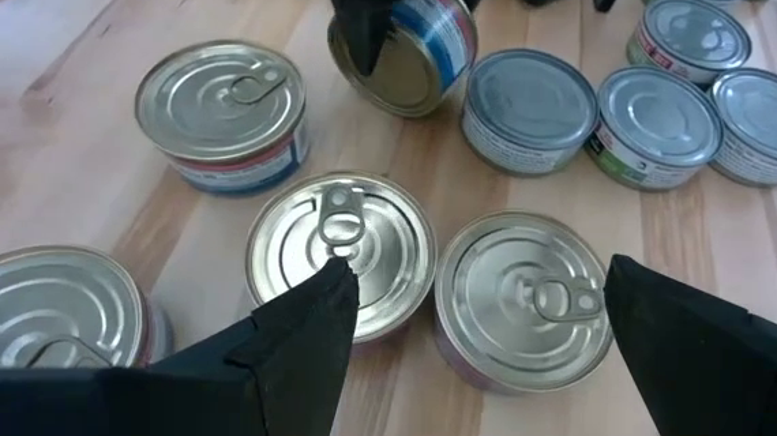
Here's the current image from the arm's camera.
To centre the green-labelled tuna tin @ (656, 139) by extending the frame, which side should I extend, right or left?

right

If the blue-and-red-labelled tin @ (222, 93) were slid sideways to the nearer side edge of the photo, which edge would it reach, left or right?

left

